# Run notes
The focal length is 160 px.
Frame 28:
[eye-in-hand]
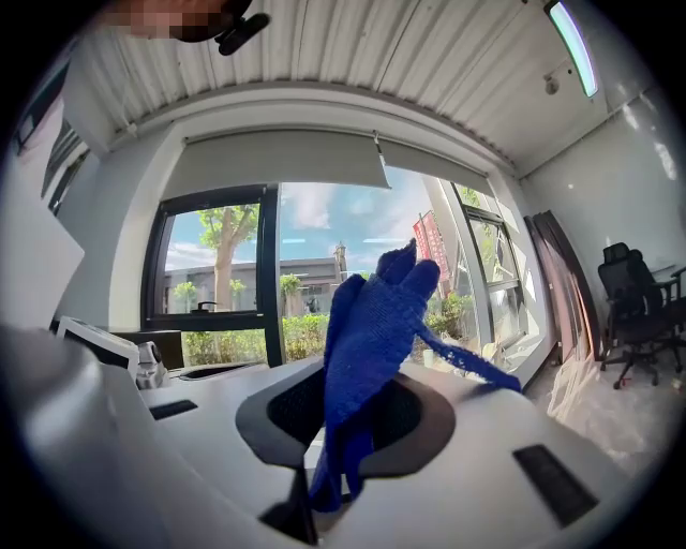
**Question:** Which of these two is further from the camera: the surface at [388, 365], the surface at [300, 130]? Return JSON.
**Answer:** {"answer": "surface at [300, 130]"}

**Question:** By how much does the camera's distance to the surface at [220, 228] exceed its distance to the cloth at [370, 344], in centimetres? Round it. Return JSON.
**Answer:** {"answer_cm": 79}

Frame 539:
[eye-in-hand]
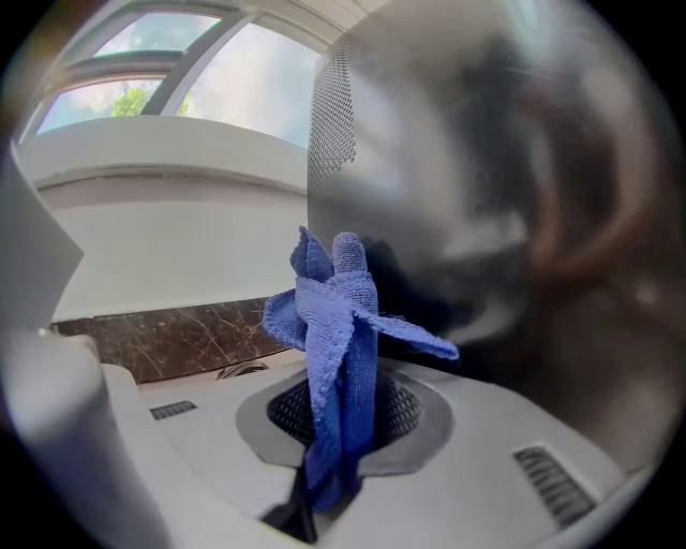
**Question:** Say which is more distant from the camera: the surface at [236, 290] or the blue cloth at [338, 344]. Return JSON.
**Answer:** {"answer": "surface at [236, 290]"}

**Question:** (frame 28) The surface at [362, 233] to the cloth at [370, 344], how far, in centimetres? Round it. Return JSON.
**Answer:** {"answer_cm": 113}

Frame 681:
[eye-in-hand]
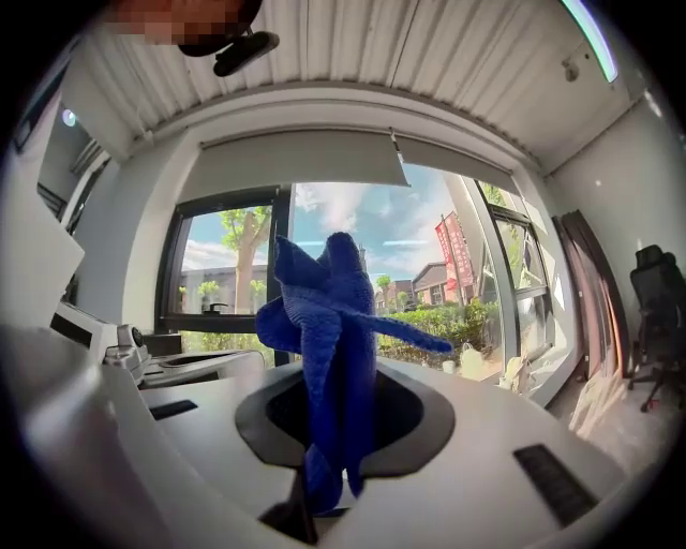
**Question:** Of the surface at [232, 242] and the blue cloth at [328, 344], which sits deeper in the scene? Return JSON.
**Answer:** {"answer": "surface at [232, 242]"}

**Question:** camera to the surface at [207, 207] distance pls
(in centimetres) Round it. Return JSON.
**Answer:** {"answer_cm": 89}

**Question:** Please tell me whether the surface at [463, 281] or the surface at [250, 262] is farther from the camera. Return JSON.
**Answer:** {"answer": "surface at [463, 281]"}

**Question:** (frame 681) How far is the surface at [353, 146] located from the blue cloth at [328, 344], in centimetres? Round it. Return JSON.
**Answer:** {"answer_cm": 140}

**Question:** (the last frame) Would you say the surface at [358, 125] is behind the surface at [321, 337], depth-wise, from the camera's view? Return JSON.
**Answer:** {"answer": true}

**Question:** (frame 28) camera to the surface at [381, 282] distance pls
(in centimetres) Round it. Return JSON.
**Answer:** {"answer_cm": 9}

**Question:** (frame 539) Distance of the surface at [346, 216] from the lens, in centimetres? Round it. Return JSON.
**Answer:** {"answer_cm": 12}

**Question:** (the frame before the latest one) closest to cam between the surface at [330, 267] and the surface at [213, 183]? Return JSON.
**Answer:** {"answer": "surface at [330, 267]"}

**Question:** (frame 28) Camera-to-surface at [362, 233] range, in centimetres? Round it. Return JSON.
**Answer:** {"answer_cm": 115}

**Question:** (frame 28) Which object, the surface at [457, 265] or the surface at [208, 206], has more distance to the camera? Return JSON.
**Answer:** {"answer": "surface at [457, 265]"}

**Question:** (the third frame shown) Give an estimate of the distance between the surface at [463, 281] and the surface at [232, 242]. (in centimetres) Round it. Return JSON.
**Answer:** {"answer_cm": 171}

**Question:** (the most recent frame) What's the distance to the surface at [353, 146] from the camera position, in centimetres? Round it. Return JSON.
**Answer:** {"answer_cm": 103}

